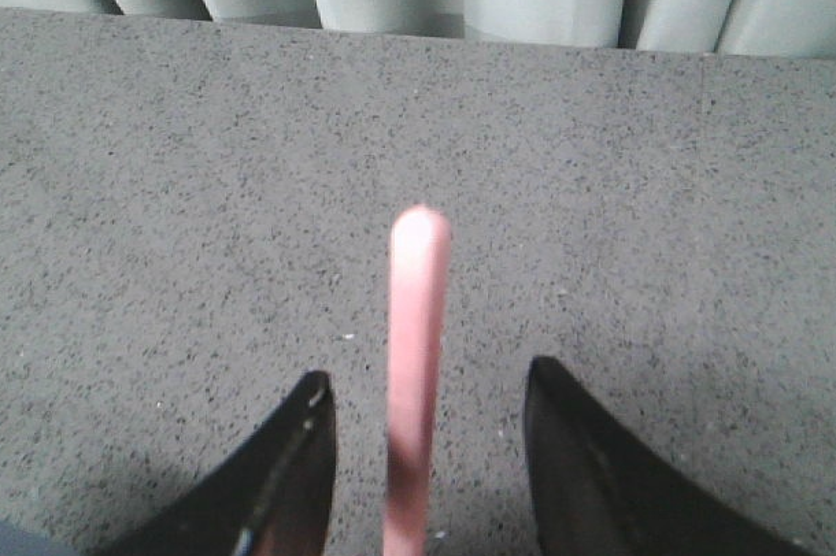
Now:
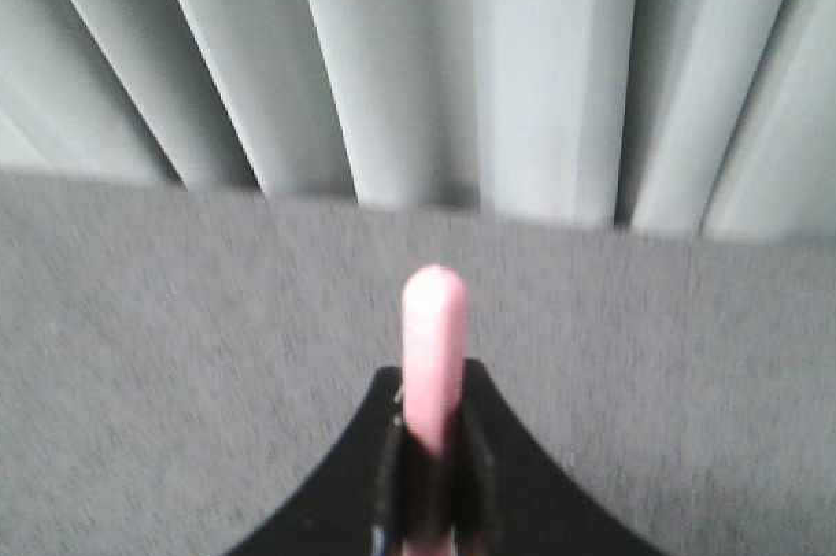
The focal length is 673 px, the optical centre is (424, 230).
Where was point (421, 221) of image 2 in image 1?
[396, 50]
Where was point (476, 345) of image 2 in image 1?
[457, 179]
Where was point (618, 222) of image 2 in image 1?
[622, 43]
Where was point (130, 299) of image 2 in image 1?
[64, 136]
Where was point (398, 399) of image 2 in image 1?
on the gripper
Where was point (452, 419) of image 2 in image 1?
on the gripper
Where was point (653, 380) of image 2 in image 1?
[657, 207]
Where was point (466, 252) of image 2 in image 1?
[447, 78]
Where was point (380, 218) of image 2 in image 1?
[349, 48]
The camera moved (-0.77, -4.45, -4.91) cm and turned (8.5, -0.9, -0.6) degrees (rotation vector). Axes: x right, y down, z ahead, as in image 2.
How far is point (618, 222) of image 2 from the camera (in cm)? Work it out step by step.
Match in image 1: (622, 43)
Lens distortion: small
With the camera's turn undone = (622, 43) rotated by (-8.5, 0.9, 0.6) degrees = (629, 148)
Parallax in y = 148 − 222 = -74 px
Pixels from centre = 148 − 230 = -82 px
Depth = (focal length × move down − pixels from centre × move ahead) / parallax = (673 × (-4.45) − (-82) × (-4.91)) / (-74) = (-2994.85 − 402.62) / (-74) = -3397.47 / (-74) = 45.9 cm
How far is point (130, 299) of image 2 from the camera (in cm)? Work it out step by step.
Match in image 1: (64, 136)
Lens distortion: small
With the camera's turn undone = (64, 136) rotated by (-8.5, 0.9, 0.6) degrees = (81, 233)
Parallax in y = 233 − 299 = -66 px
Pixels from centre = 233 − 230 = 3 px
Depth = (focal length × move down − pixels from centre × move ahead) / parallax = (673 × (-4.45) − 3 × (-4.91)) / (-66) = (-2994.85 − (-14.73)) / (-66) = -2980.12 / (-66) = 45.2 cm
